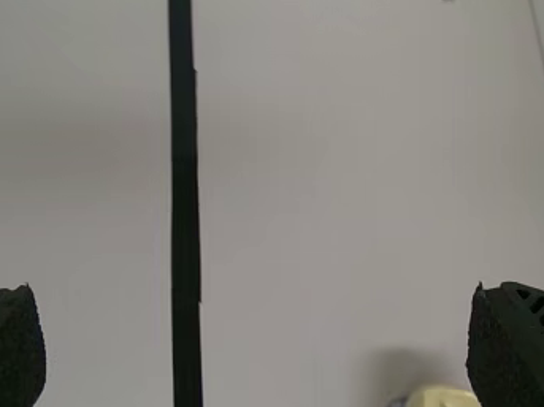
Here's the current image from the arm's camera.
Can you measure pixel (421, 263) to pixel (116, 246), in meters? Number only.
0.214
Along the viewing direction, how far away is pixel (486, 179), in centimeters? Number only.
48.5
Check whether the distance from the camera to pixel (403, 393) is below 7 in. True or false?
False.
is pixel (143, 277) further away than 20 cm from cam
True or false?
True.
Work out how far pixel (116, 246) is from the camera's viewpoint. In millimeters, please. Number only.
413
